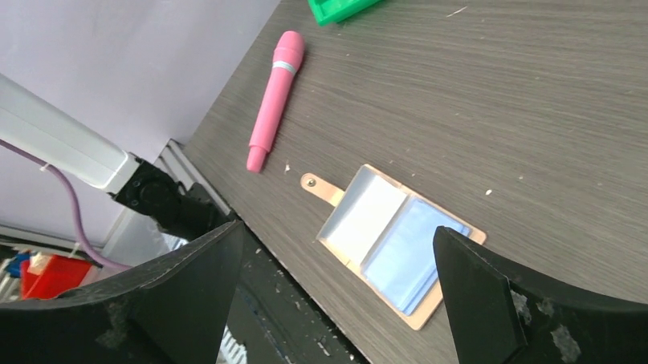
Lining my fingers up with the flat tan leather-like card holder at 321,189 takes a sideways move of 0.022 m to the left.
The forward offset of the flat tan leather-like card holder at 321,189 from the gripper's fingertips along the approach axis is 0.182 m.
